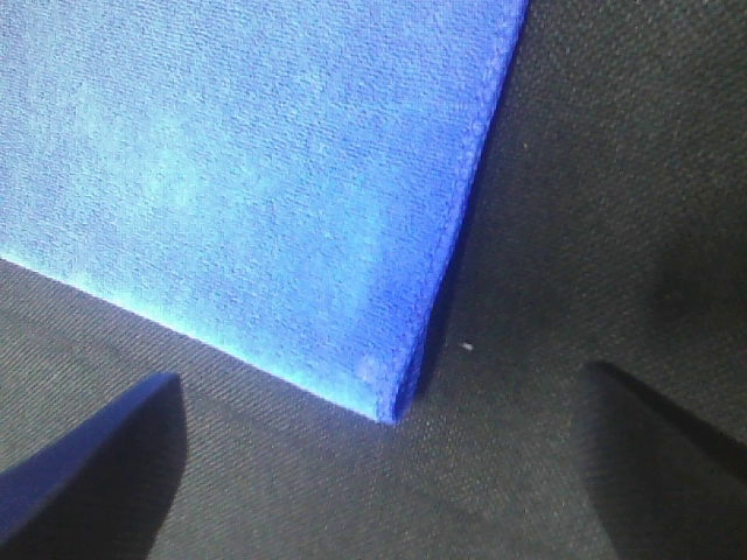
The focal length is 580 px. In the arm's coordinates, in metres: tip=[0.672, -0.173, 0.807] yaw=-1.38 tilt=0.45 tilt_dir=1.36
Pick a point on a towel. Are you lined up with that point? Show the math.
Towel: pixel (245, 172)
Spot straight below the gripper: (443, 338)
Gap right in the image ≈ -0.061 m
Gap up in the image ≈ 0.045 m
Image right, in the arm's axes = (cos(yaw), sin(yaw)) = (cos(-1.38), sin(-1.38)) = (0.190, -0.982)
Image up, in the arm's axes = (-sin(yaw), cos(yaw)) = (0.982, 0.190)
Move = gap right × image right + gap up × image up = -0.061 × (0.190, -0.982) + 0.045 × (0.982, 0.190) = (0.033, 0.068) m
Goal = tip + move = (0.672, -0.173) + (0.033, 0.068) = (0.705, -0.105) m
Distance to move = √(0.033² + 0.068²) = 0.076 m
Lined up (within 0.02 m)? 0.076 ≥ 0.02, so no
